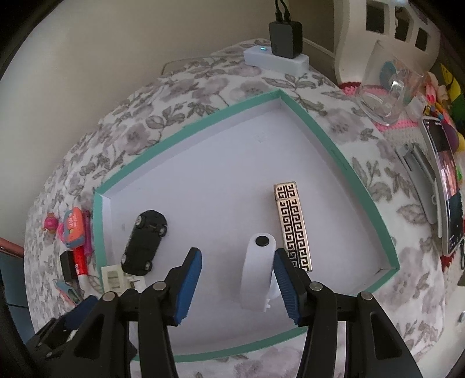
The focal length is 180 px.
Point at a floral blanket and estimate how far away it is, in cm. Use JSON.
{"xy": [205, 85], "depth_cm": 26.4}
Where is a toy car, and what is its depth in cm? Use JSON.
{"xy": [149, 228], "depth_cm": 16.6}
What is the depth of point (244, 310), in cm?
14.3
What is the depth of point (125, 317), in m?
0.060
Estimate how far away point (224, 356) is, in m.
0.109
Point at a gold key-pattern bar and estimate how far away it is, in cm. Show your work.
Location: (286, 194)
Endpoints: (281, 229), (304, 225)
Size in pixels = sqrt((304 - 281)**2 + (229 - 225)**2) = 23 px
Real size ~ 2.0 cm
Distance = focal length * real size / size in pixels = 180 * 2.0 / 23 = 15.7 cm
